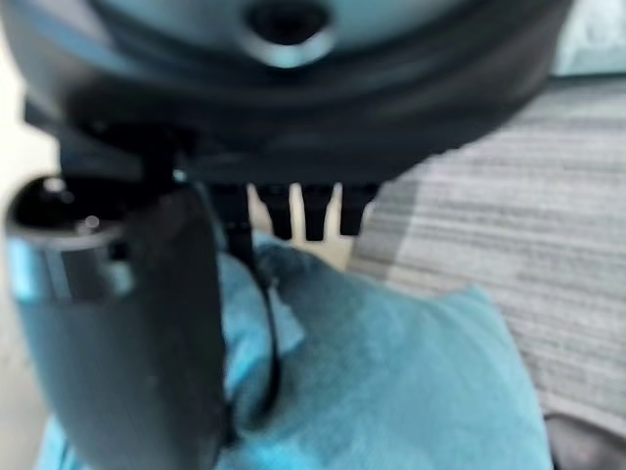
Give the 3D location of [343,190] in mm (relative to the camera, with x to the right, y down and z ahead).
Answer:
(12, -20, 108)

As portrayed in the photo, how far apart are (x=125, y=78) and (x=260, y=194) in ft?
0.215

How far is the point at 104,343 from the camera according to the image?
5.2 centimetres

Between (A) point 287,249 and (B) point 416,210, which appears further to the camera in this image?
(B) point 416,210

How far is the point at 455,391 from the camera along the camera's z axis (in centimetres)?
16.7

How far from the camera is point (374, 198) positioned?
0.115 meters

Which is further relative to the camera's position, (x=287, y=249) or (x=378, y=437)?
(x=287, y=249)

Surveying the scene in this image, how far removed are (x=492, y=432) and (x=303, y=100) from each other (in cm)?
20.3

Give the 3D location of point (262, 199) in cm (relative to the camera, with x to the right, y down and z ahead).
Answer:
(-1.9, -1.8, 11.5)

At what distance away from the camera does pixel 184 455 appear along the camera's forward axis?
0.079 m

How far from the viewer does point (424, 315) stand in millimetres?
204

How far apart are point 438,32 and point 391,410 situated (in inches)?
5.49

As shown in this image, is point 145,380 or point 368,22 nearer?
point 368,22

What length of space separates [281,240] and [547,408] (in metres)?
0.333

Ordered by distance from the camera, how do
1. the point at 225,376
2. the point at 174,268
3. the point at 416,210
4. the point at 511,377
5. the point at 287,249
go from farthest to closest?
1. the point at 416,210
2. the point at 511,377
3. the point at 287,249
4. the point at 225,376
5. the point at 174,268

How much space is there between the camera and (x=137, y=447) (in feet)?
0.217

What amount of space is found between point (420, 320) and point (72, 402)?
181 millimetres

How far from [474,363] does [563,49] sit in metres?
0.390

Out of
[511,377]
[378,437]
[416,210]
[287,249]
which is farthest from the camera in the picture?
[416,210]

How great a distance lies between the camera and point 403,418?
13.4cm

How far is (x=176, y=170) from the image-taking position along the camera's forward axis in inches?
2.56

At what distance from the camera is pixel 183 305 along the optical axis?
0.211 ft

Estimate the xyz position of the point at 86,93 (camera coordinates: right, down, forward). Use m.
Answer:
(-0.035, -0.024, 0.046)
